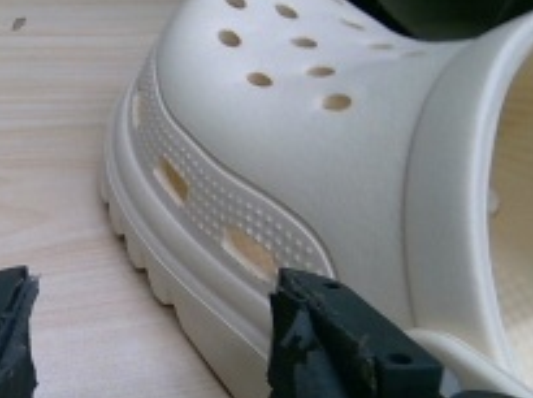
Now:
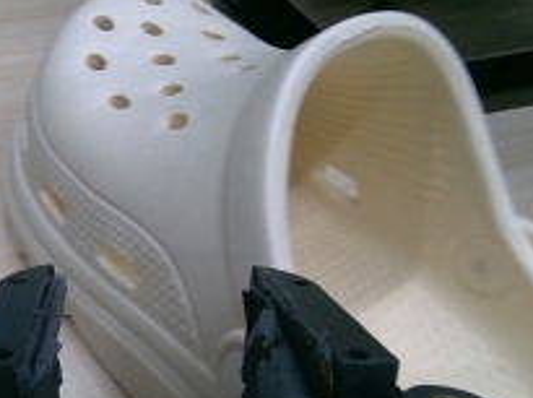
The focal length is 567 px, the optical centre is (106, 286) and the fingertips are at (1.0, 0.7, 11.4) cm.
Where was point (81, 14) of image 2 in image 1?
out of view
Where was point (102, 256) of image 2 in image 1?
[228, 241]
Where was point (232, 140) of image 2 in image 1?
[418, 122]
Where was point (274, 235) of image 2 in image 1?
[473, 228]
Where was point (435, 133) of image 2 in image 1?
out of view
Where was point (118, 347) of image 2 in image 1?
[232, 341]
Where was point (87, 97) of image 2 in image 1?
[220, 72]
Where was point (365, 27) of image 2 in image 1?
out of view
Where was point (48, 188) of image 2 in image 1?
[165, 165]
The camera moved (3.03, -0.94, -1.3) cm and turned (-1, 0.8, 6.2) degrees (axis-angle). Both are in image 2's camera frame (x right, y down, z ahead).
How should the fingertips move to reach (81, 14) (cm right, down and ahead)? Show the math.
In image 1: out of view, so can't triangulate
Estimated depth ≈ 19.9 cm
Right of the camera = (x − centre x) × depth ÷ focal length = (81 − 106) × 19.9 ÷ 567 = -0.9 cm
Down from the camera = (y − centre y) × depth ÷ focal length = (14 − 286) × 19.9 ÷ 567 = -9.5 cm
From the fingertips = (right, down, depth) − fingertips = (-0.9, -9.5, 19.9) − (1.0, 0.7, 11.4) = (-1.9, -10.2, 8.5) cm
Would the fingertips close on that exact spot? no
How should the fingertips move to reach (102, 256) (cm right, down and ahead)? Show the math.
In image 1: (228, 241)
Lens distortion: small
Corrected for the turn = (228, 241) rotated by (1, -0.8, -6.2) degrees = (214, 219)
Parallax in x = 214 − 102 = 112 px
Pixels from centre = 214 − 106 = 108 px
Depth = (focal length × move right − pixels from centre × move ahead) ÷ parallax = (567 × 3.03 − 108 × (-1.3)) ÷ 112 = (1718.01 − (-140.4)) ÷ 112 = 1858.41 ÷ 112 = 16.6 cm
Right of the camera = (x − centre x) × depth ÷ focal length = (102 − 106) × 16.6 ÷ 567 = -0.1 cm
Down from the camera = (y − centre y) × depth ÷ focal length = (256 − 286) × 16.6 ÷ 567 = -0.9 cm
From the fingertips = (right, down, depth) − fingertips = (-0.1, -0.9, 16.6) − (1.0, 0.7, 11.4) = (-1.1, -1.6, 5.2) cm
Would the fingertips close on that exact spot? no
